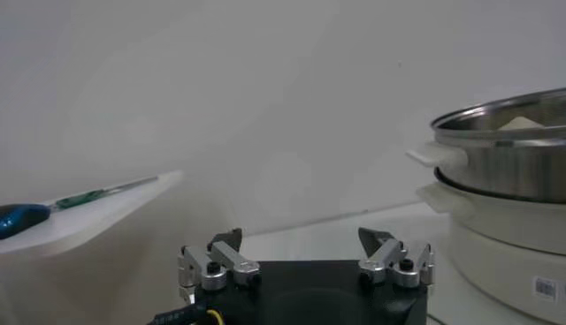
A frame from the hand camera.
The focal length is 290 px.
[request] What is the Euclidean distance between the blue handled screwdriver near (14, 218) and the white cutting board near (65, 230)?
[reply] 4.1 inches
